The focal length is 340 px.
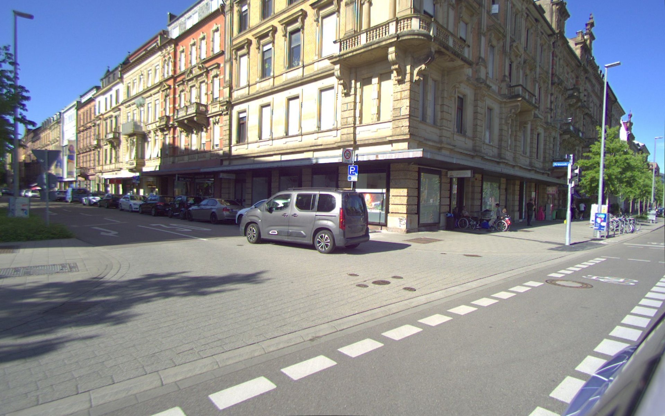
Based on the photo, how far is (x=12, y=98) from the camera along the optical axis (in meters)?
10.7

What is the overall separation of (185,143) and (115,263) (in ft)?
84.5

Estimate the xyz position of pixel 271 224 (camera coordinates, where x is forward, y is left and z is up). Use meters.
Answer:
(10.74, 1.76, -0.60)

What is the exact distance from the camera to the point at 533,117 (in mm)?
25195

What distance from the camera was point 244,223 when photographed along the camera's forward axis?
1130 centimetres

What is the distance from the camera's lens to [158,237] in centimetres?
1238

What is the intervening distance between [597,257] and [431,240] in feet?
16.7

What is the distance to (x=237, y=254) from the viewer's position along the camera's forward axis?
895 centimetres

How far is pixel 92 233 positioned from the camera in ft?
44.8

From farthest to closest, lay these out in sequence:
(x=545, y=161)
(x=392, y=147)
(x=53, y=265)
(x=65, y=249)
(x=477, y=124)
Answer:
(x=545, y=161), (x=477, y=124), (x=392, y=147), (x=65, y=249), (x=53, y=265)

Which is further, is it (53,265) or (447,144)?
(447,144)

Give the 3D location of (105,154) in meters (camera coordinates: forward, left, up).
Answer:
(48.54, 31.36, 6.71)

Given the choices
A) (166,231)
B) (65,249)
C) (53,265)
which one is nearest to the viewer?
(53,265)

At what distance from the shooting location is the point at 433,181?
17.9 meters

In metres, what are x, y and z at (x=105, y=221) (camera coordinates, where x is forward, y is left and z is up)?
(18.61, 12.03, -0.92)

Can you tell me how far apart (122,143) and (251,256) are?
42567 millimetres

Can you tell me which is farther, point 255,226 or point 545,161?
point 545,161

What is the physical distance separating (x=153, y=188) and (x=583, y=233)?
38.2 metres

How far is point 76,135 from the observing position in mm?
59013

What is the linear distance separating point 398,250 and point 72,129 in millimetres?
71617

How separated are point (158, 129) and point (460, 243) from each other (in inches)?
1239

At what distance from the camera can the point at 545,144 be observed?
101 ft

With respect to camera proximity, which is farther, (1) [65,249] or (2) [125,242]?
(2) [125,242]
